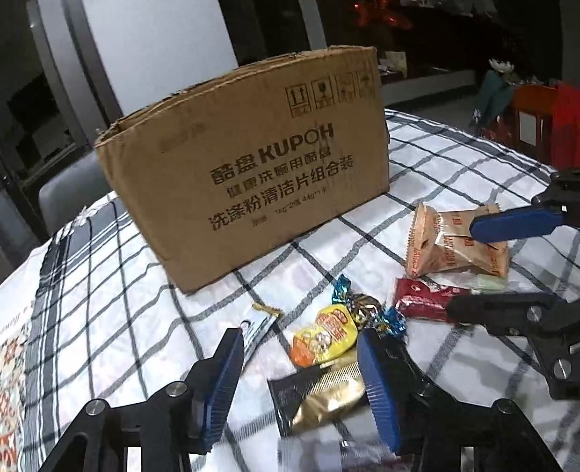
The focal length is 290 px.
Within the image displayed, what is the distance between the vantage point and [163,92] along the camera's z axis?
1.13 meters

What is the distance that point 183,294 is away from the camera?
0.25m

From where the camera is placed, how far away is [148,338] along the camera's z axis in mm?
219

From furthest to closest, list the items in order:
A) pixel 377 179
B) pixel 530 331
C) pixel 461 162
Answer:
1. pixel 461 162
2. pixel 377 179
3. pixel 530 331

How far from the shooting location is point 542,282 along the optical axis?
0.16 meters

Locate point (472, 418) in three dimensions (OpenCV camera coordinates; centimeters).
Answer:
(5.0, 4.9, 5.5)

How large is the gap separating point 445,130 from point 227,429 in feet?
1.56

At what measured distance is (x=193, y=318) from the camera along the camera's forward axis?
8.85 inches

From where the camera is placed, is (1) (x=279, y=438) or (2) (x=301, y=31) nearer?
(1) (x=279, y=438)

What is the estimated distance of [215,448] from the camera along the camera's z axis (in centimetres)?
13.6

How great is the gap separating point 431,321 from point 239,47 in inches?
148.79

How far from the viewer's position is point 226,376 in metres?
0.09

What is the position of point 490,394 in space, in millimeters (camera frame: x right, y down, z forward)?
(119, 91, 120)

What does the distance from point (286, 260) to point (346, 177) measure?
93 millimetres

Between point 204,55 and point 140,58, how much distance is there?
1.010ft

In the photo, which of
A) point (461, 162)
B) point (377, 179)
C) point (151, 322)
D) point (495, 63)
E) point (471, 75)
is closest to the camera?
point (151, 322)

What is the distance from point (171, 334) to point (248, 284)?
0.08 m

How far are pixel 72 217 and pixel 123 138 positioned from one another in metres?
0.58

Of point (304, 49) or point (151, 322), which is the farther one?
point (304, 49)

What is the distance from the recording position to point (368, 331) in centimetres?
10.9

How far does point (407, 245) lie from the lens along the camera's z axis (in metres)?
0.21

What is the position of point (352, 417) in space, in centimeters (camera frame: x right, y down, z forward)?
(3.5, 10.3, 13.8)

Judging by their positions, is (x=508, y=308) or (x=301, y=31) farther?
(x=301, y=31)
